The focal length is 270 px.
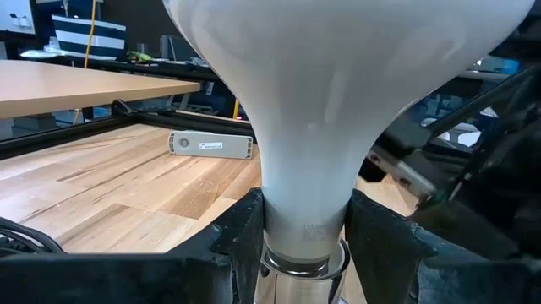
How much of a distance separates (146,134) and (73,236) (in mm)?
301

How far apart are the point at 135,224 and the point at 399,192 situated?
1.033ft

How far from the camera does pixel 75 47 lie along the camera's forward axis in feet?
4.76

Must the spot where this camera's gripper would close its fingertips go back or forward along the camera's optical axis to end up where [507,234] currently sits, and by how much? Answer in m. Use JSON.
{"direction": "forward", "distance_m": 0.031}

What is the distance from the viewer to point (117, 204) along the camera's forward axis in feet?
0.83

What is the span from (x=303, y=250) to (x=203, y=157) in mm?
327

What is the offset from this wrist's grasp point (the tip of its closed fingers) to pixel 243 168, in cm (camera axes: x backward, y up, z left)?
(-26.9, -0.1, 5.1)

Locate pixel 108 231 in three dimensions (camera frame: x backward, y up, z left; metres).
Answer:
(-0.216, -0.062, 0.131)

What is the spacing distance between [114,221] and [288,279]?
0.623ft

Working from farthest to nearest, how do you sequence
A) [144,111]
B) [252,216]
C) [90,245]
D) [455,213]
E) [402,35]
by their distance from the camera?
[144,111]
[90,245]
[455,213]
[252,216]
[402,35]

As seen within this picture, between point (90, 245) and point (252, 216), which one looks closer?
point (252, 216)

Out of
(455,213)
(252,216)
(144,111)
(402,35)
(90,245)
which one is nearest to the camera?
(402,35)

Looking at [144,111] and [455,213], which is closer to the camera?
[455,213]

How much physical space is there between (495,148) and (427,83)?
0.13 metres

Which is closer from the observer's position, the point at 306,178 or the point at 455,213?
the point at 306,178

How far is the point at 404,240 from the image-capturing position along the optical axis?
0.07 metres

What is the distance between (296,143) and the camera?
0.08 m

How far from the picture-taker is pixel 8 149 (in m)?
0.34

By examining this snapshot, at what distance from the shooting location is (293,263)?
99 millimetres

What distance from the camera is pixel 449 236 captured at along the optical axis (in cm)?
15.1

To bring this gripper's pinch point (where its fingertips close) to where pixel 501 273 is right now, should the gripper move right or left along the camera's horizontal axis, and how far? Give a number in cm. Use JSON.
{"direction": "right", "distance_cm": 2.1}

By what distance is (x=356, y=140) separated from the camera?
7.7 centimetres

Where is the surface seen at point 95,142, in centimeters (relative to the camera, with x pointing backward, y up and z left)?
(-41.6, 1.8, 27.1)

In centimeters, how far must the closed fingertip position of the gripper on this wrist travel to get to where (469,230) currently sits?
10.7

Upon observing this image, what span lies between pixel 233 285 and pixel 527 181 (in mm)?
166

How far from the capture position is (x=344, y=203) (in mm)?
92

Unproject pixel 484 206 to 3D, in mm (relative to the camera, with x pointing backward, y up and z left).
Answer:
(-150, -29, -117)
